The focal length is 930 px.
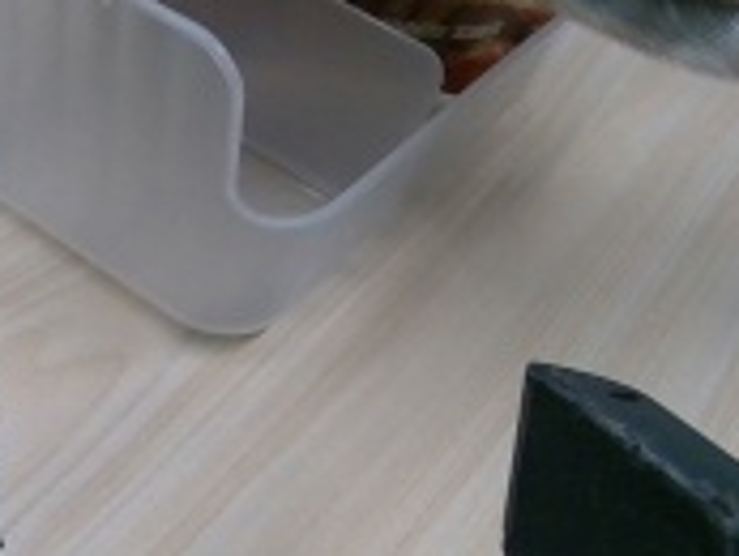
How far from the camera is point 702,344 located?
312 millimetres

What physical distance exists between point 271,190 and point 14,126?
0.307 feet

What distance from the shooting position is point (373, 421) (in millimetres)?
248

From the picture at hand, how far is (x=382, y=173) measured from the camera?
0.246m

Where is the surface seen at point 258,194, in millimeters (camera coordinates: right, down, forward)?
(-36, -26, 298)

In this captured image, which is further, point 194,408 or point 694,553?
point 194,408

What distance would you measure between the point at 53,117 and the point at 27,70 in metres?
0.012

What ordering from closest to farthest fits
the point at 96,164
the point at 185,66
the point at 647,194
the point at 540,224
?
the point at 185,66 < the point at 96,164 < the point at 540,224 < the point at 647,194

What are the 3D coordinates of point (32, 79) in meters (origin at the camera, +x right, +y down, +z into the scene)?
(-0.080, -0.048, 0.215)

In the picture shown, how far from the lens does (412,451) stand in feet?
0.800

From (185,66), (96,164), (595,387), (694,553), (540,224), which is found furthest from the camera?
(540,224)

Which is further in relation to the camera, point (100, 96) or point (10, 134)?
point (10, 134)

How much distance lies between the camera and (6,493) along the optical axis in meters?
0.197

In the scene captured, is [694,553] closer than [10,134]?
Yes

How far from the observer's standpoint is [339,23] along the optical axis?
0.906 ft

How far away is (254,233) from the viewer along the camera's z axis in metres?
0.214

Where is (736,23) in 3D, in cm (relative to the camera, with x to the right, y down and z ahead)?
(7.6, -5.4, 22.5)

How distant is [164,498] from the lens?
210 mm

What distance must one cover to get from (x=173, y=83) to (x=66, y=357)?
0.080m

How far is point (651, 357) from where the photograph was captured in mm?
300

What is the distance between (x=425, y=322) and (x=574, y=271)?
64mm

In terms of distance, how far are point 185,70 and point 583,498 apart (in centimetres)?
12.8

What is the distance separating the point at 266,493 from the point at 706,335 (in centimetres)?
16.3
